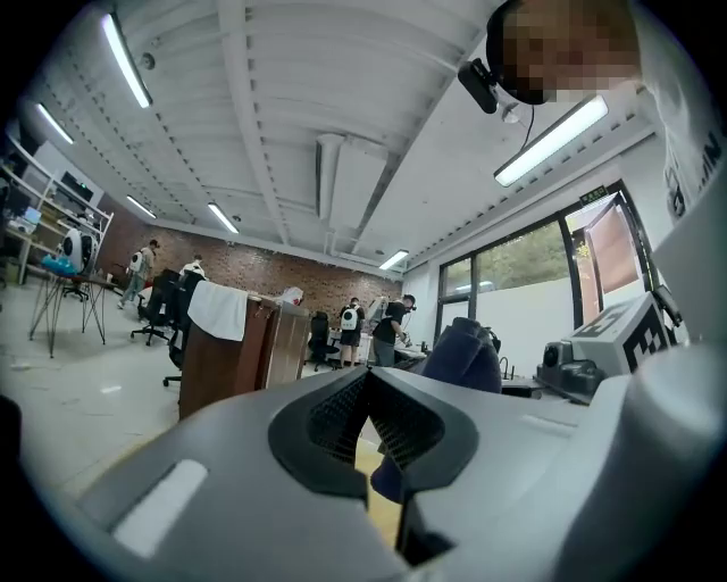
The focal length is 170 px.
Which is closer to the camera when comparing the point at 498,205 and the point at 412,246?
the point at 498,205

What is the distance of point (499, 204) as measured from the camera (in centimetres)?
191.4

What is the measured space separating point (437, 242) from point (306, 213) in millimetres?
2682

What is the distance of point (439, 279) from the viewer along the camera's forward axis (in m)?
3.634

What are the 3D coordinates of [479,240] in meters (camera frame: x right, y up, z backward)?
(1.930, 0.752, -2.503)

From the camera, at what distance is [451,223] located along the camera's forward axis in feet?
8.652

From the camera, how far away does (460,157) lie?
146.2 cm

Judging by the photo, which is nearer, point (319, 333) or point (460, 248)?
point (460, 248)

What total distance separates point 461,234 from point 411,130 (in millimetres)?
1950

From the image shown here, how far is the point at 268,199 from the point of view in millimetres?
2494

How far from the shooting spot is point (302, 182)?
2.267 metres

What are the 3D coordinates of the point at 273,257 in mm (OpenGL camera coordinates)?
(-2342, 711, -4042)

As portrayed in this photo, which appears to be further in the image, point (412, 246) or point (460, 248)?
point (412, 246)

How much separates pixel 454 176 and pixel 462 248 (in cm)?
149.2

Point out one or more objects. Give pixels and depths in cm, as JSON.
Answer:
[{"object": "cloth", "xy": [467, 352], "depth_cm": 9.7}]

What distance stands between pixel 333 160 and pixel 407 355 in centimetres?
239.4

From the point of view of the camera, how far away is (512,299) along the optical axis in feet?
6.544

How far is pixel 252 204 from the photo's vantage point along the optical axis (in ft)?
9.354
